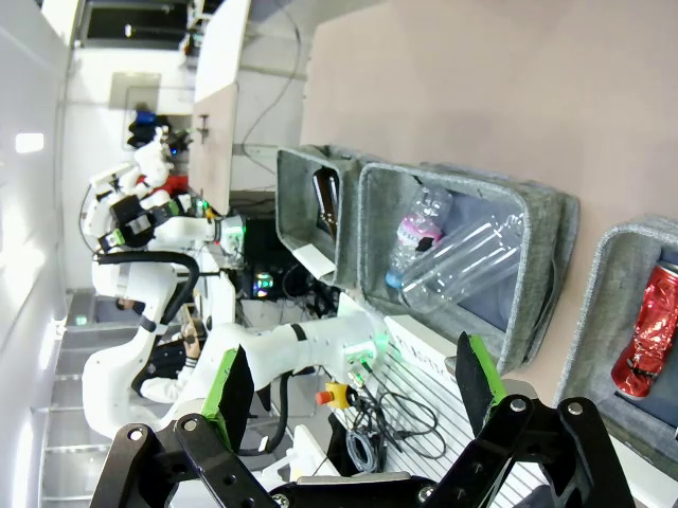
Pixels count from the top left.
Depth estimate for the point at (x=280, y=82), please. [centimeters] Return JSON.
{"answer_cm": 241.9}
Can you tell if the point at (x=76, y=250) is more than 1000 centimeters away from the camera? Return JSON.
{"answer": false}
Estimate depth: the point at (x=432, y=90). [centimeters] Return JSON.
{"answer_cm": 55.7}
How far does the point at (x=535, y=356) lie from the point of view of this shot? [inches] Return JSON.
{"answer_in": 16.9}
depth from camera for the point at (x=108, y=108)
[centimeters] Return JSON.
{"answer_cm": 439.7}
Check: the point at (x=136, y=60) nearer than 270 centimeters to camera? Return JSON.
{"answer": false}
